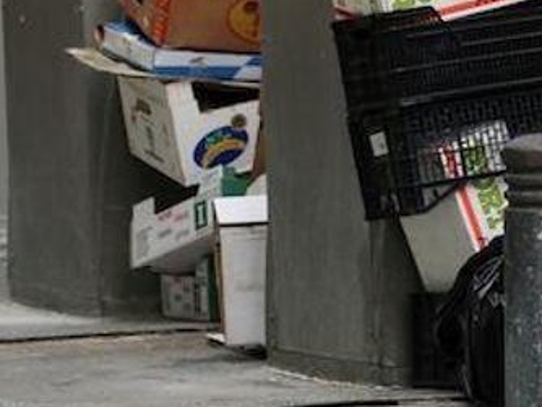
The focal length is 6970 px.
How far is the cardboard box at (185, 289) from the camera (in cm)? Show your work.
Endpoints: (208, 256), (208, 323)
Physical size ~ 21.5 cm
Size in pixels = 323 - 256 = 67 px
Distance from the camera = focal length * physical size / size in pixels = 6970 * 21.5 / 67 = 2236.6 cm
